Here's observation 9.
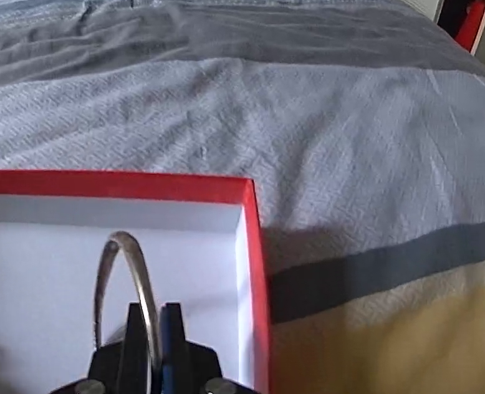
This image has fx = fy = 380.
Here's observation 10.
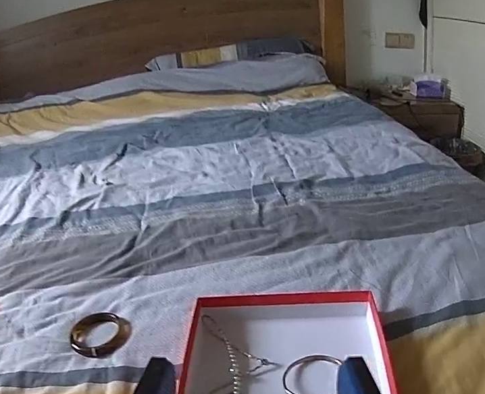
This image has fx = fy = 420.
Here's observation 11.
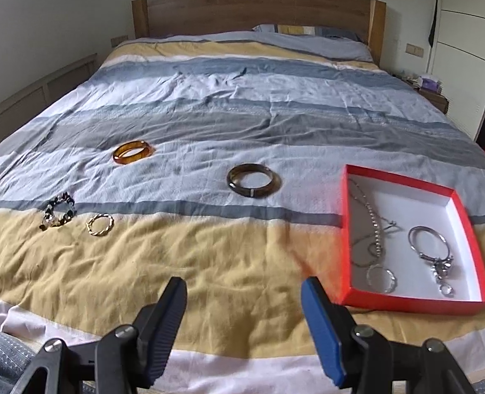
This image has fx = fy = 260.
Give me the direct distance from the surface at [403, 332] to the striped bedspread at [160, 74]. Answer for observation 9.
~8.8 inches.

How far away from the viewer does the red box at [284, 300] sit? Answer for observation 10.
~18.4 inches.

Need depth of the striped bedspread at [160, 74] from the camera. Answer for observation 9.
~10.3 inches.

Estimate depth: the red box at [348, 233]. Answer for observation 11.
~10.2 inches.

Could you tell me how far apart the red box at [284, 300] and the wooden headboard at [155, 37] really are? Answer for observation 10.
~66.6 inches.

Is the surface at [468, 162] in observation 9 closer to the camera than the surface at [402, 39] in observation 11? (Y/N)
Y.

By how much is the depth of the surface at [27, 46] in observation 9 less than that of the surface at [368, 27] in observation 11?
42.9 inches.

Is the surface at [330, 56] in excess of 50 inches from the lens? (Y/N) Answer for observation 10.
Y.

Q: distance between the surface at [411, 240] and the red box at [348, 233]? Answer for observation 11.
~4.8 inches.

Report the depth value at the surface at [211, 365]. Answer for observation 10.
~16.8 inches.

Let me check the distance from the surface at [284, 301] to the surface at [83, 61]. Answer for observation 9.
~9.4 inches.

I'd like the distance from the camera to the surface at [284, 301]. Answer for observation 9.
~6.3 inches.

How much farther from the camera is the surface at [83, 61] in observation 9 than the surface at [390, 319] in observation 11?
2.4 inches.

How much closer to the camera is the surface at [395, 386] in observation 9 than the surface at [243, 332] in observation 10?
12.8 inches.

